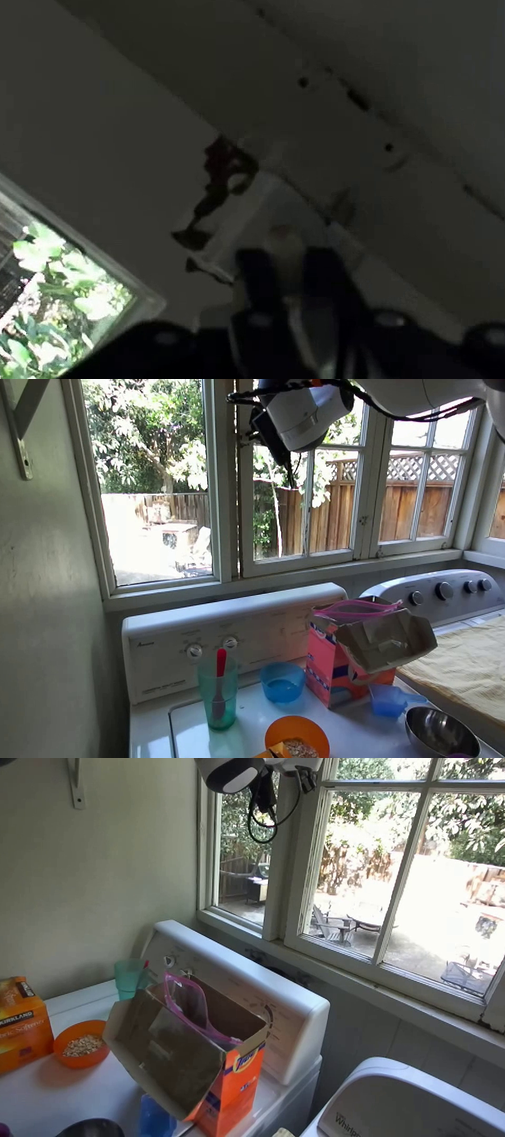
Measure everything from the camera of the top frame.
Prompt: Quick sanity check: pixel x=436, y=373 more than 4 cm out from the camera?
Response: Yep

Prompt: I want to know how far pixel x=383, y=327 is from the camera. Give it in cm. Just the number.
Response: 12.8

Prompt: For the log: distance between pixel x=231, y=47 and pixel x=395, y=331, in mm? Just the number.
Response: 134

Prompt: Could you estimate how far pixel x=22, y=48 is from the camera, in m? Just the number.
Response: 0.215

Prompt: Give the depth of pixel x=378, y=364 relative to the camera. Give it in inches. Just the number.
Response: 4.5

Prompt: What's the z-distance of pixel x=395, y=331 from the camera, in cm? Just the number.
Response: 12.7

